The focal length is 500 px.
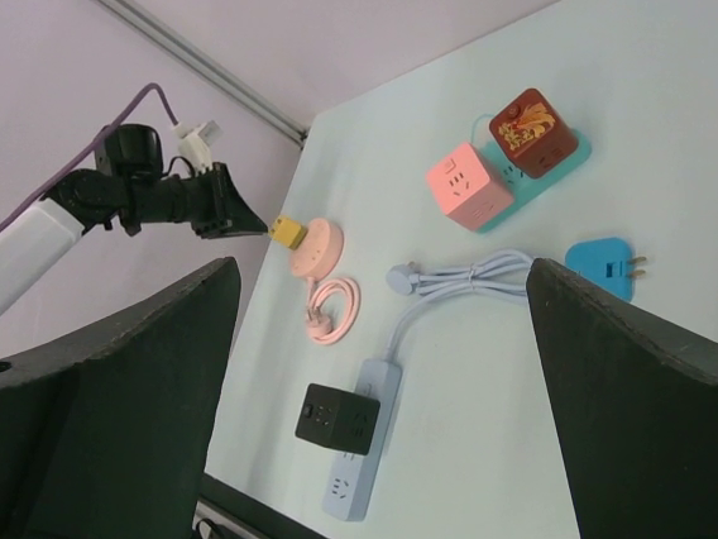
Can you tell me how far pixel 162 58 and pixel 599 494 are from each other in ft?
3.113

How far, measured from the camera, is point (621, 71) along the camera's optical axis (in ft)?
1.619

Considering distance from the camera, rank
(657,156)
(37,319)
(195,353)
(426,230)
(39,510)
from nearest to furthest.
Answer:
(39,510), (195,353), (657,156), (426,230), (37,319)

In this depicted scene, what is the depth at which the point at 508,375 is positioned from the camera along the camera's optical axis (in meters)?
0.442

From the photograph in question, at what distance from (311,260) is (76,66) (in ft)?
1.610

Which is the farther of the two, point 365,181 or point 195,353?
point 365,181

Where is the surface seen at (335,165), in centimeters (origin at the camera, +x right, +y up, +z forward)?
(-4.0, 17.6, 86.0)

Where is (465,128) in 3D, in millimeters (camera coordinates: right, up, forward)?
(137, 180, 642)

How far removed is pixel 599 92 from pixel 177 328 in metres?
0.527

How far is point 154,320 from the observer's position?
94 millimetres

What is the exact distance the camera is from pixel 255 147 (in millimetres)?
977

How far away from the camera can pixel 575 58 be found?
0.547 m

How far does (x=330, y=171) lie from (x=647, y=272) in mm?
581

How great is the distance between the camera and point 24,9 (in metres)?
0.768

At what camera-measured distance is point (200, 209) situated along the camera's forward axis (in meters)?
0.665

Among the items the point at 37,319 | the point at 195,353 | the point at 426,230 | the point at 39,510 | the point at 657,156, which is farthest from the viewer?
the point at 37,319

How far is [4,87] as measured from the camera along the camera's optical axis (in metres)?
0.766

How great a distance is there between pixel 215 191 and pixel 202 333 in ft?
1.926

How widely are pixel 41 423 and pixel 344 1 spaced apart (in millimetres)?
709

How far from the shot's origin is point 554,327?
0.402 feet

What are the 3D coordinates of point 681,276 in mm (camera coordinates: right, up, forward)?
(244, -5, 365)

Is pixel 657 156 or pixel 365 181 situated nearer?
pixel 657 156

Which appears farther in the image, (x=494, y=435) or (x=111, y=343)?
(x=494, y=435)
